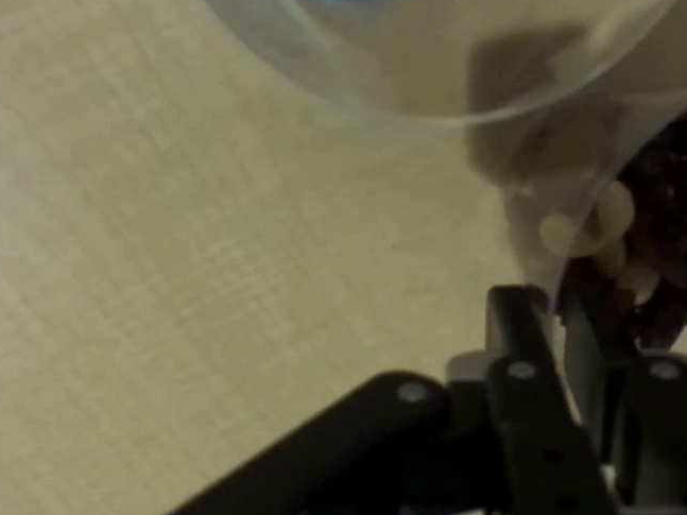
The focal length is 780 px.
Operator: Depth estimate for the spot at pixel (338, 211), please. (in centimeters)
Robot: 19.6 cm
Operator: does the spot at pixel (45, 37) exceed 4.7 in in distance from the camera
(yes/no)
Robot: yes
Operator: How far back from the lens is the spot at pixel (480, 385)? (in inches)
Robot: 5.2 in
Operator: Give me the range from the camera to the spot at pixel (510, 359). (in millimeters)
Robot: 131 mm
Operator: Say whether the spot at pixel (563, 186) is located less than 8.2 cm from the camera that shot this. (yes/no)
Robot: no
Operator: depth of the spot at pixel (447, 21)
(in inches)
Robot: 7.2 in
